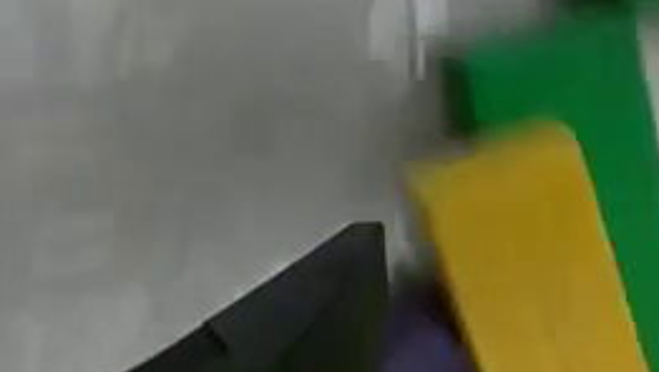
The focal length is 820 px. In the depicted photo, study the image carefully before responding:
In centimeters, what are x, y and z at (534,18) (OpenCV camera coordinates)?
(3.5, -2.8, 13.3)

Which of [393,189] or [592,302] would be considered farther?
[393,189]

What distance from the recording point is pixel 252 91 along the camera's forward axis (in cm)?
13.3

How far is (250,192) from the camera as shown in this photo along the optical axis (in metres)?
0.14

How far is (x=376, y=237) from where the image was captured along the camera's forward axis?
0.10 metres

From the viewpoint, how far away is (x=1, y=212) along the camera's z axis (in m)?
0.14

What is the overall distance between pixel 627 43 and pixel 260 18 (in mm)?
58

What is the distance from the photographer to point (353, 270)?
93mm

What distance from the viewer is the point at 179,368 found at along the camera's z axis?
0.07m

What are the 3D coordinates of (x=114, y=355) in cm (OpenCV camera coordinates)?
(-3.3, 2.7, 14.1)

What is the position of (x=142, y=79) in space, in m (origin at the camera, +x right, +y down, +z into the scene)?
(-0.028, -0.017, 0.132)

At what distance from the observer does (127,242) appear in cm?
13.7

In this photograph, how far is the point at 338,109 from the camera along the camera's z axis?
13.5cm

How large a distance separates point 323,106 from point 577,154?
4.2cm

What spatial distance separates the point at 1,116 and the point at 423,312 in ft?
0.23

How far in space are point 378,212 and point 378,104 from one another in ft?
0.06

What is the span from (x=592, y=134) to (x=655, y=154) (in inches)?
0.47

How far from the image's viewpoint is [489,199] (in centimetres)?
11.6
